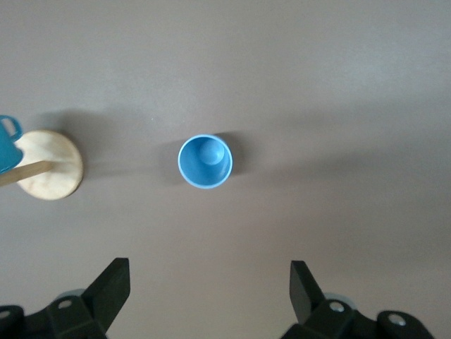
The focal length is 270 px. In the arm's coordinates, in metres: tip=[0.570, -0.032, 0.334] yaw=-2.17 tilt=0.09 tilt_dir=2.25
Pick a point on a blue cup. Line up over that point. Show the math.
Blue cup: pixel (206, 162)
Where the gripper would land: (227, 173)
Error right in the image ≈ -0.038 m
Error up in the image ≈ 0.021 m
Image right, in the arm's axes = (cos(yaw), sin(yaw)) = (cos(-2.17), sin(-2.17)) = (-0.564, -0.826)
Image up, in the arm's axes = (-sin(yaw), cos(yaw)) = (0.826, -0.564)
Move = error right × image right + error up × image up = -0.038 × (-0.564, -0.826) + 0.021 × (0.826, -0.564) = (0.039, 0.020) m
Target = tip + move = (0.570, -0.032) + (0.039, 0.020) = (0.609, -0.012) m
Distance to move = √(0.039² + 0.020²) = 0.044 m
Lined up already (within 0.02 m)? 0.044 ≥ 0.02, so no
